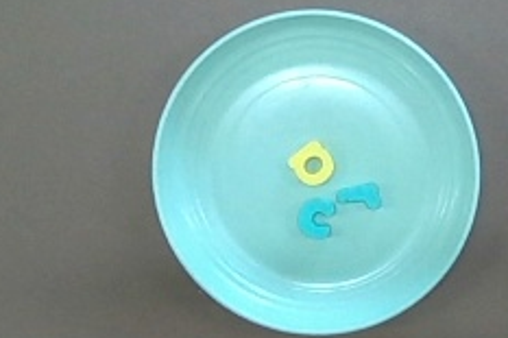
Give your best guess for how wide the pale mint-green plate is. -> 20 cm, roughly.
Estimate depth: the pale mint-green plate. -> Roughly 52 cm from the viewpoint.
